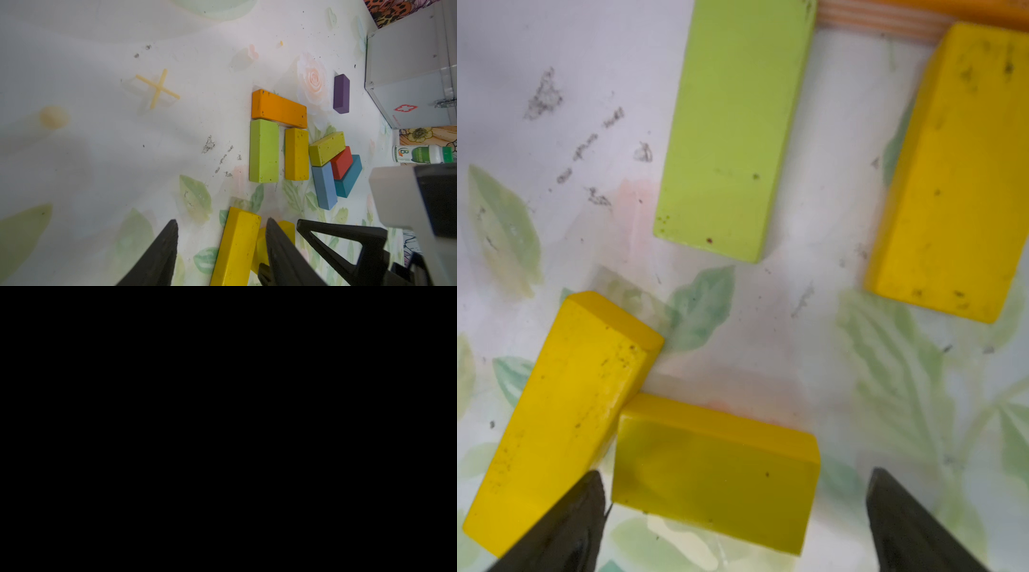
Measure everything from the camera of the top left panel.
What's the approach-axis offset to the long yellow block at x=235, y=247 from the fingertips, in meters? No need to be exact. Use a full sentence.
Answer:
In the gripper's forward direction, the gap from the tips to the long yellow block at x=235, y=247 measures 0.02 m.
